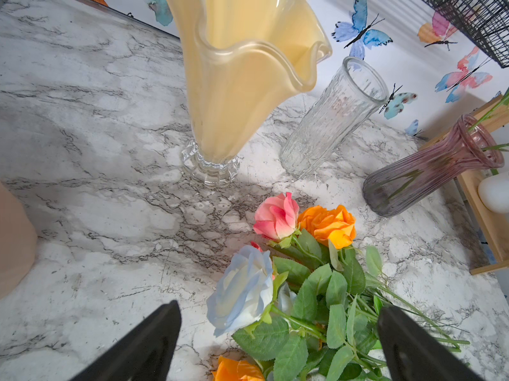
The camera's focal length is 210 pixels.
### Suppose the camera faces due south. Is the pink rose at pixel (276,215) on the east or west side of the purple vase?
East.

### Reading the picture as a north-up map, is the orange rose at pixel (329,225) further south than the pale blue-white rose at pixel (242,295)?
No.

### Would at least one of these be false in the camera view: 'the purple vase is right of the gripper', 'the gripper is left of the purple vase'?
No.

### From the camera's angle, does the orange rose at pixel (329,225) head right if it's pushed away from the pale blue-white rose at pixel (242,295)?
Yes.

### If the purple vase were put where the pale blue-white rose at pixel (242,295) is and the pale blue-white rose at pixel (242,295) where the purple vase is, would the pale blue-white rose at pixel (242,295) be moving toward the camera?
No.

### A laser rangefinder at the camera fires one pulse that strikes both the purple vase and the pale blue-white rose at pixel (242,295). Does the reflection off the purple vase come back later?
Yes.

